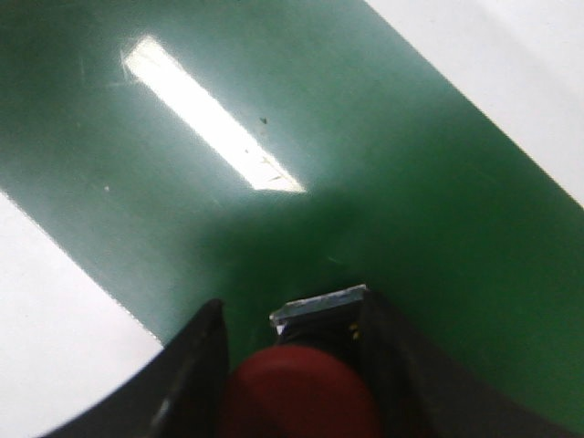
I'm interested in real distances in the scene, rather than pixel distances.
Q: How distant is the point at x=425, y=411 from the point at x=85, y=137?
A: About 153 mm
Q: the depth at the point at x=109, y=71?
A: About 172 mm
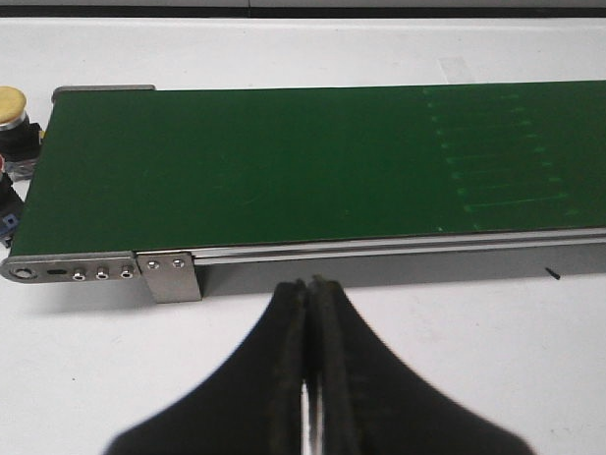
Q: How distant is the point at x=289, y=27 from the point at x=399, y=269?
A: About 328 mm
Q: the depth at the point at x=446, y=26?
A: About 571 mm
